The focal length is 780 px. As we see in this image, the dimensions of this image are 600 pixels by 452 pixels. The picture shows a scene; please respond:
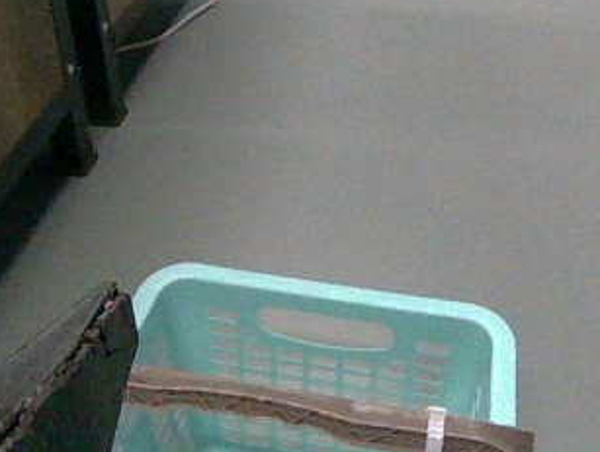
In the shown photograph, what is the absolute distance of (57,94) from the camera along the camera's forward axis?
0.945m

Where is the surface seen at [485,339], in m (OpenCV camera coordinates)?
(0.138, 0.083, 0.577)

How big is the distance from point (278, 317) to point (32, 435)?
1.809 feet

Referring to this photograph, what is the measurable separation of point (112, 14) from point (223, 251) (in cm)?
40.7

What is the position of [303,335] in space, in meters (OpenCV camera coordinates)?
(0.004, 0.086, 0.633)

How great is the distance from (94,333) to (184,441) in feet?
1.950

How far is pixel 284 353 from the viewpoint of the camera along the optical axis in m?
0.649

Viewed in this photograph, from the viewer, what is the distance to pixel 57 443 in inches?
3.30

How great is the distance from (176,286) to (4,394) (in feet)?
1.762

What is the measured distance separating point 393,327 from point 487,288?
0.263 metres

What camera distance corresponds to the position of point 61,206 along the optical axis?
971 millimetres

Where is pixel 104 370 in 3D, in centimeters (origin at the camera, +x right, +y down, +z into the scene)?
(-2.2, 1.6, 9.3)

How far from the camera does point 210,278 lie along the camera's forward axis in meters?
0.612

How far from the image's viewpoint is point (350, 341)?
625mm

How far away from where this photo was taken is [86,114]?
110.1 cm

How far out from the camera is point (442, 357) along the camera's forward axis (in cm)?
61.1

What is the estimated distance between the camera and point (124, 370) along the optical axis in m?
0.099
